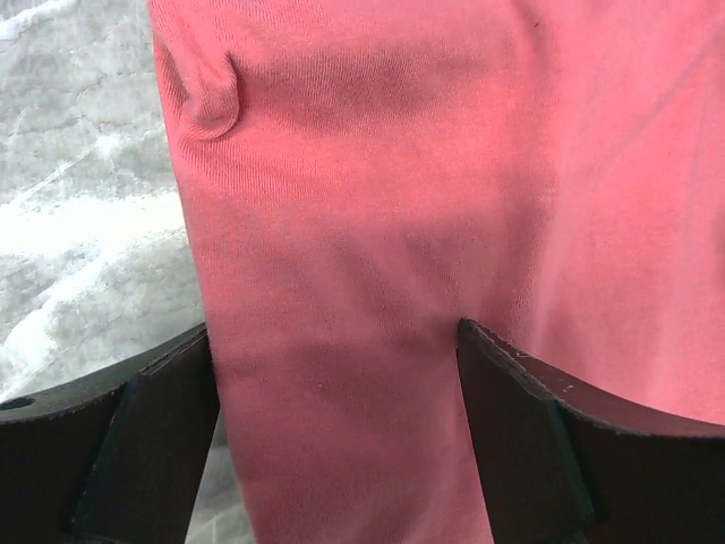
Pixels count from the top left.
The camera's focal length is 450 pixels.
Input: How distant is the surface at (692,342) from the surface at (513,134)?
Output: 10.8 centimetres
Input: Which of the smooth pink cloth near (374,183) and the surface at (692,342) is at the greater distance from the camera?
Output: the surface at (692,342)
Input: Depth estimate for the surface at (467,495), please.
Output: 15.6 centimetres
Input: What is the direct line distance between the smooth pink cloth near (374,183) and the surface at (467,495)?
Output: 11.4 centimetres
Input: Depth estimate for the surface at (513,134), please.
Output: 14.4 centimetres
Input: Guess how far the surface at (169,457) is from the lens.
Output: 10.3 centimetres
Input: If you stretched a string from the surface at (384,247) straight to the surface at (42,396), how long would it be?
Output: 9.2 centimetres
Input: Estimate how far the surface at (169,457) lies from the surface at (231,434) in the physical scene.
Output: 3.1 centimetres
